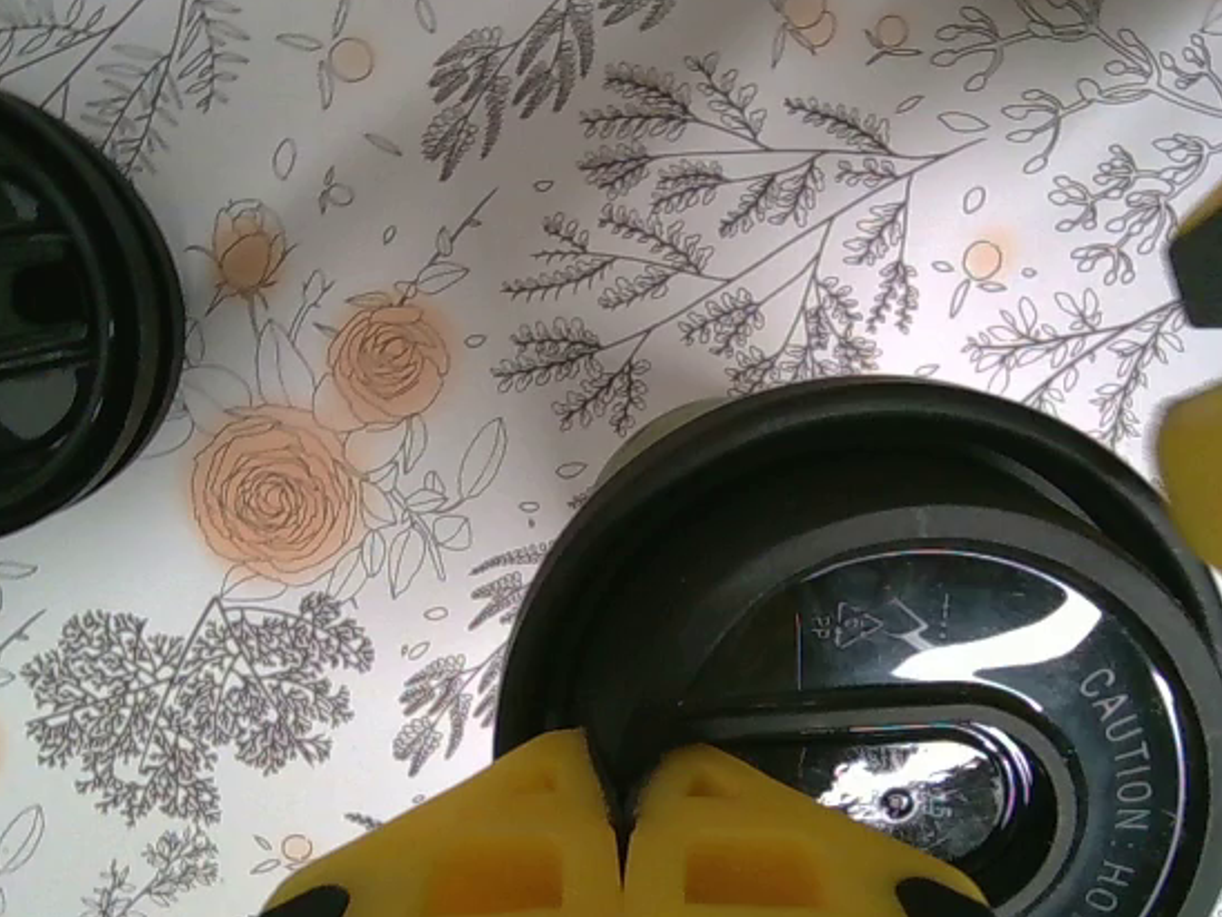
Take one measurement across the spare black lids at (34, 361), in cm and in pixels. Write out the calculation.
True size ≈ 7.7 cm
Endpoints: (34, 108), (34, 523)
Apparent size = 523 - 108 = 415 px
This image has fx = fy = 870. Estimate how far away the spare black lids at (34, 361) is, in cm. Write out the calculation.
Depth = focal length × true size / apparent size = 870 × 7.7 / 415 = 16.1 cm
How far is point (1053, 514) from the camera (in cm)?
8.8
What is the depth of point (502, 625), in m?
0.211
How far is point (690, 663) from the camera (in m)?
0.083
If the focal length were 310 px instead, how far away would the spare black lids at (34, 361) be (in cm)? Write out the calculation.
Depth = focal length × true size / apparent size = 310 × 7.7 / 415 = 5.8 cm
